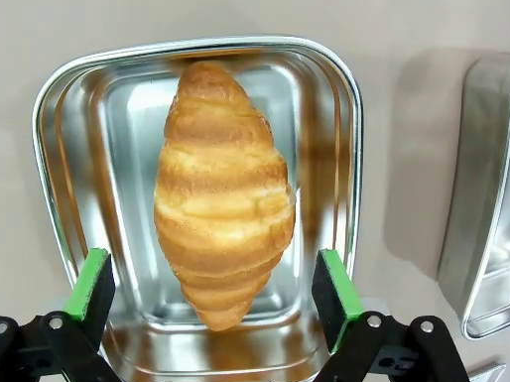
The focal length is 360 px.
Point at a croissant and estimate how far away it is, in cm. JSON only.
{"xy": [223, 198], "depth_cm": 14.8}
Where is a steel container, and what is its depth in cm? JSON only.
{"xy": [59, 169], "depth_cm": 14.5}
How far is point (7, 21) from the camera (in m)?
0.17
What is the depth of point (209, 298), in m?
0.17
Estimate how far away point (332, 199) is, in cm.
16.2
